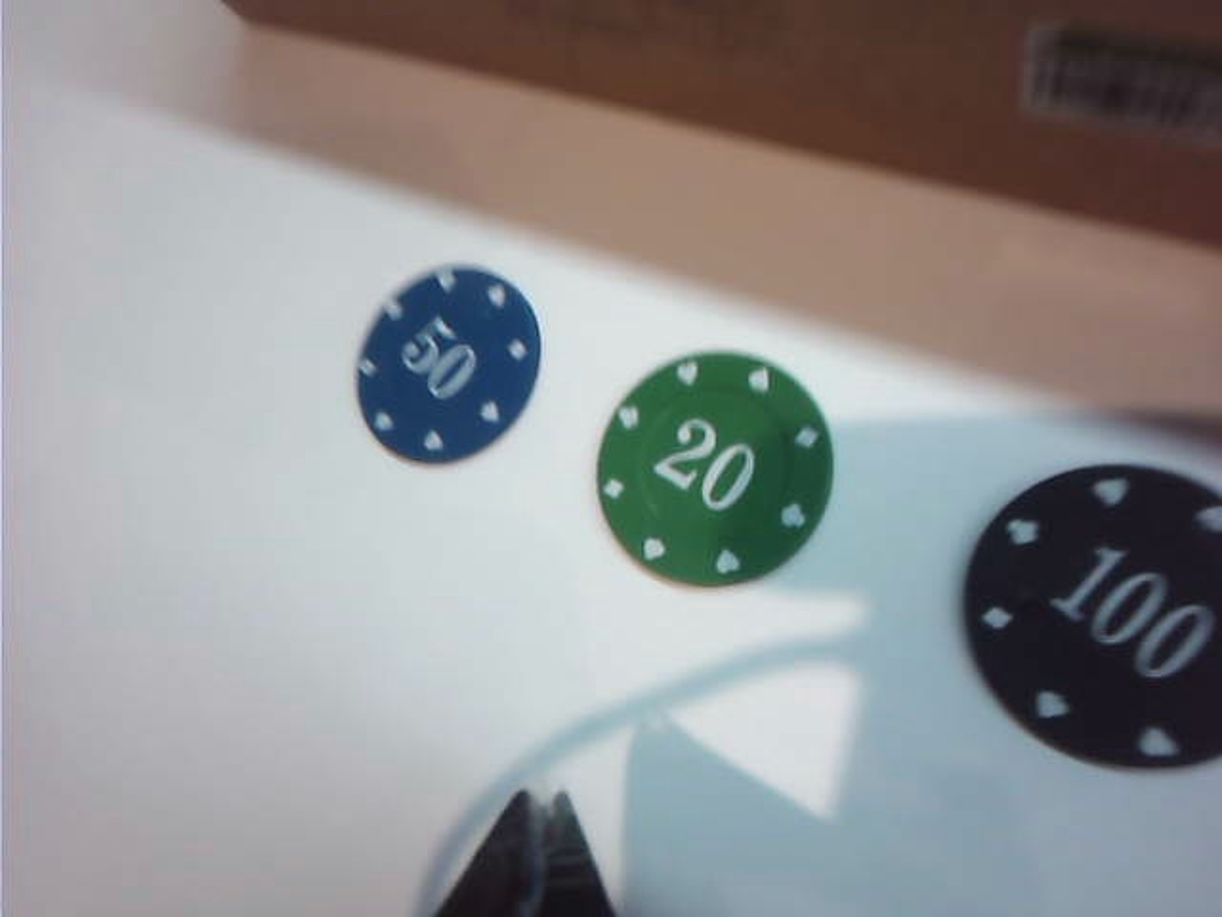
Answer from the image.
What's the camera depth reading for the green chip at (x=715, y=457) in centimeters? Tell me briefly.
Looks like 13.8 cm.
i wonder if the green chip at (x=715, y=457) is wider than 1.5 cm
yes
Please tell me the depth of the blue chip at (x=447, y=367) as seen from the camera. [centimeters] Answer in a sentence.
It's about 16.1 cm away.
